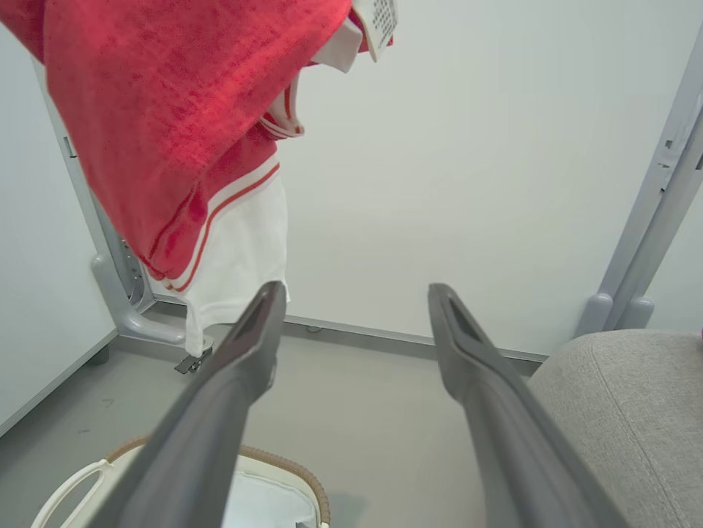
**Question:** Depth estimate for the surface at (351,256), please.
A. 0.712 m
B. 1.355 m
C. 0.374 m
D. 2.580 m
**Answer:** A

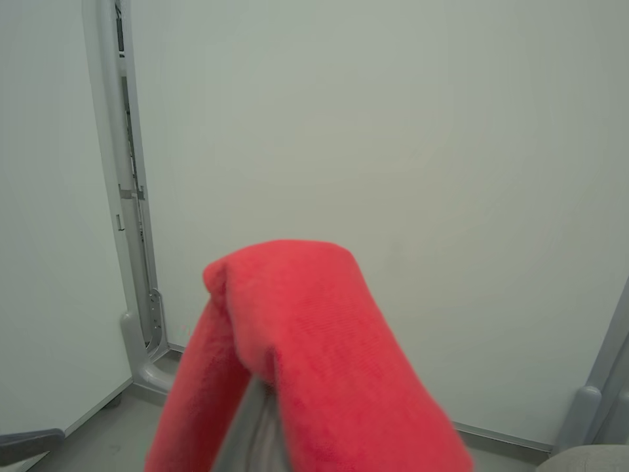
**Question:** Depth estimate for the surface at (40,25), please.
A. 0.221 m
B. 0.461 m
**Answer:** B

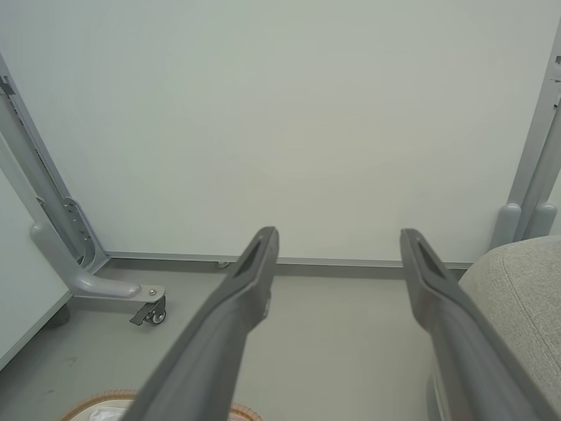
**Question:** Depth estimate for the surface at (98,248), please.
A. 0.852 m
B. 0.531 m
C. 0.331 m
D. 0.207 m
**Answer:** A

